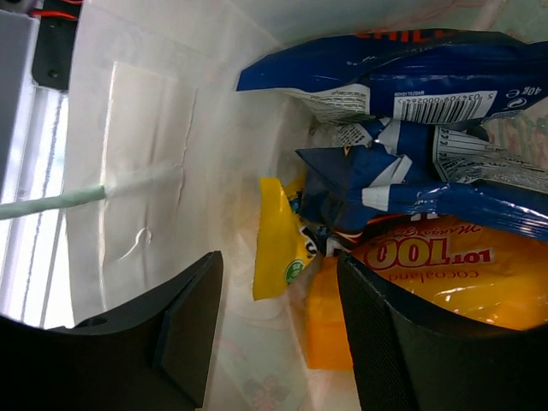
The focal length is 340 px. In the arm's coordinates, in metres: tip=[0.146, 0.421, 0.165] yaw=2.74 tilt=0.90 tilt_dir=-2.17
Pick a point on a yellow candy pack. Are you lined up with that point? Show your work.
Yellow candy pack: at (278, 244)
Where the gripper would land if lowered vertically: (269, 246)
Offset right in the picture ≈ 0.006 m
Offset up in the picture ≈ 0.001 m
Picture right, in the arm's axes = (cos(yaw), sin(yaw)) = (cos(2.74), sin(2.74)) = (-0.920, 0.391)
Picture up, in the arm's axes = (-sin(yaw), cos(yaw)) = (-0.391, -0.920)
Move = offset right * picture right + offset up * picture up = 0.006 * (-0.920, 0.391) + 0.001 * (-0.391, -0.920) = (-0.006, 0.001) m
Target = tip + move = (0.146, 0.421) + (-0.006, 0.001) = (0.140, 0.422) m
Length of the move = sqrt((-0.006)^2 + 0.001^2) = 0.006 m
Lined up (within 0.02 m)? 0.006 < 0.02, so yes
